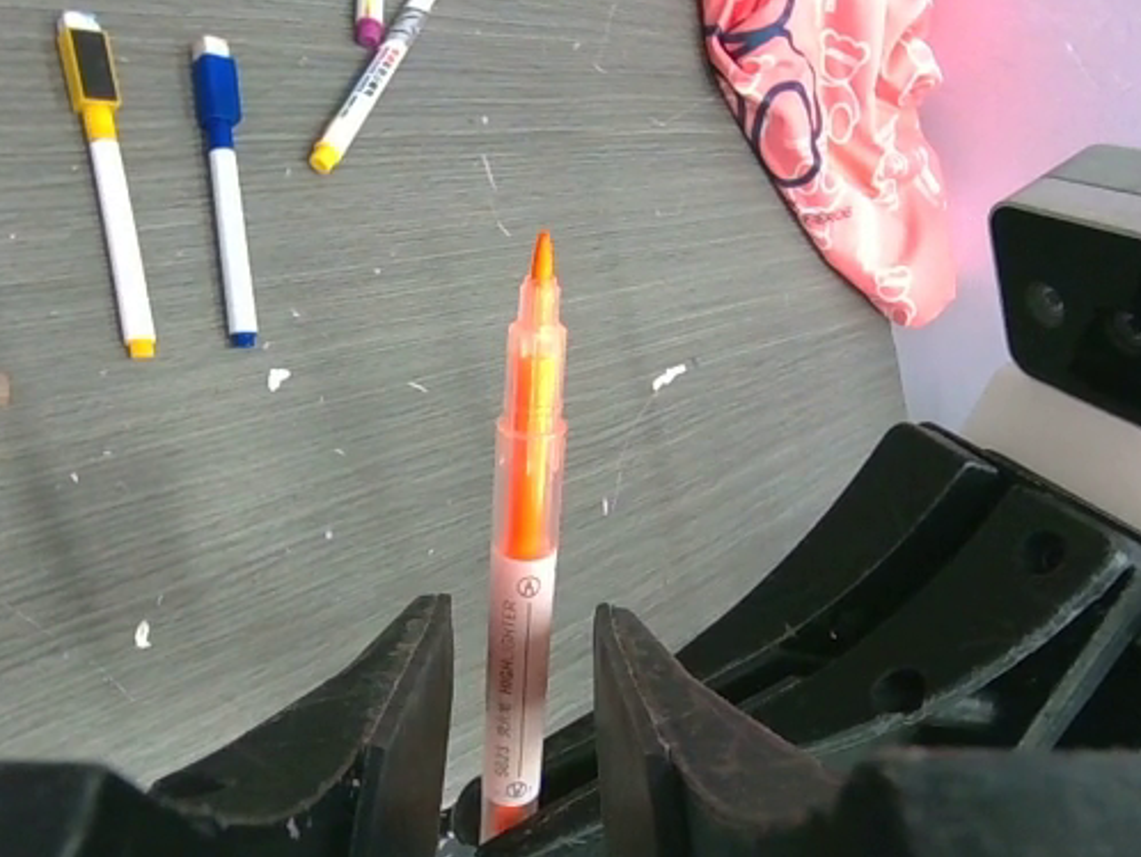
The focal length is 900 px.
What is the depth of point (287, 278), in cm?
34.7
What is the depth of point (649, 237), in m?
0.496
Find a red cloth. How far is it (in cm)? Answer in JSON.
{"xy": [823, 65], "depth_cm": 55.4}
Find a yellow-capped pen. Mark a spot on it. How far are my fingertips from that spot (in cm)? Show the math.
Where the fingertips would meet: pixel (518, 619), depth ~ 14.9 cm
Yellow-capped pen: pixel (90, 79), depth ~ 29.1 cm
Ahead = object depth - fingertip depth = 29.1 - 14.9 = 14.2 cm
Right of the fingertips ~ -14.2 cm
Down from the fingertips ~ -16.0 cm
Straight-line distance = sqrt(ahead**2 + right**2 + down**2) = sqrt(14.2**2 + (-14.2)**2 + (-16.0)**2) = 25.7 cm
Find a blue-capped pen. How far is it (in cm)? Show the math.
Location: (214, 67)
Edges: (211, 36), (245, 346)
Size in pixels = sqrt((245 - 211)**2 + (346 - 36)**2) = 312 px
True size ~ 11.1 cm
Distance from the camera = focal length * true size / size in pixels = 900 * 11.1 / 312 = 32.0 cm
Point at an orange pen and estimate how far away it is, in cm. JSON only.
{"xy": [528, 431], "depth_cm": 12.5}
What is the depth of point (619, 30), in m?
0.488
